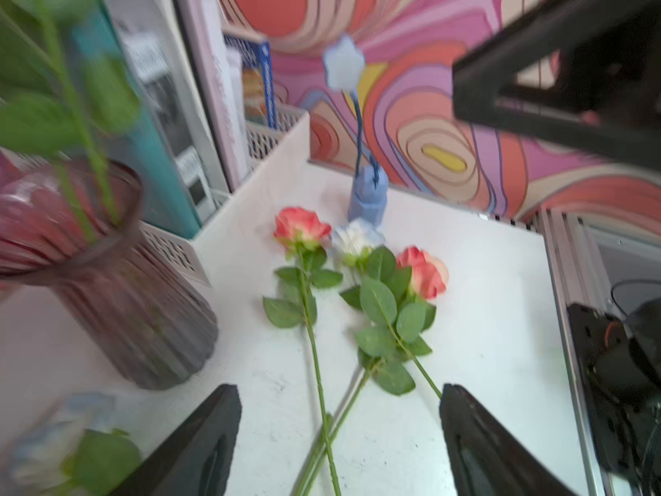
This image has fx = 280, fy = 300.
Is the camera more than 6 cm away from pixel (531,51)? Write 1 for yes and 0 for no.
1

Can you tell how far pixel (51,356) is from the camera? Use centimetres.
32.2 cm

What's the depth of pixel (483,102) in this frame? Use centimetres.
10.9 cm

